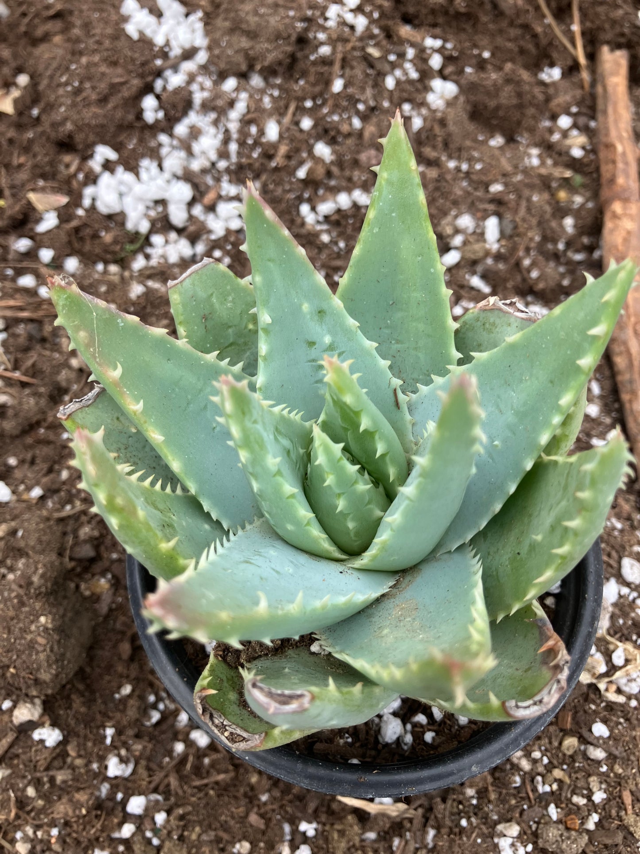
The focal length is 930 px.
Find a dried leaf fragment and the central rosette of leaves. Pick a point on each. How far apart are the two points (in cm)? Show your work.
Dried leaf fragment: at (378, 807), depth ≈ 26.6 cm
Central rosette of leaves: at (351, 470), depth ≈ 20.4 cm
Difference in the image plane ≈ 10.0 cm
Depth difference = 26.6 − 20.4 = 6.2 cm
Total distance = √(difference in the image plane² + depth difference²) = √(10.0² + 6.2²) = 11.8 cm
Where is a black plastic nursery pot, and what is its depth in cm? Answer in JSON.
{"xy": [399, 773], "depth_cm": 22.9}
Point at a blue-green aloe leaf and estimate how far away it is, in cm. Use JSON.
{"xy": [399, 271], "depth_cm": 22.6}
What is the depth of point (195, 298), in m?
0.240
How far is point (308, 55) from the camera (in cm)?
34.5
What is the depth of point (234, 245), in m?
0.338
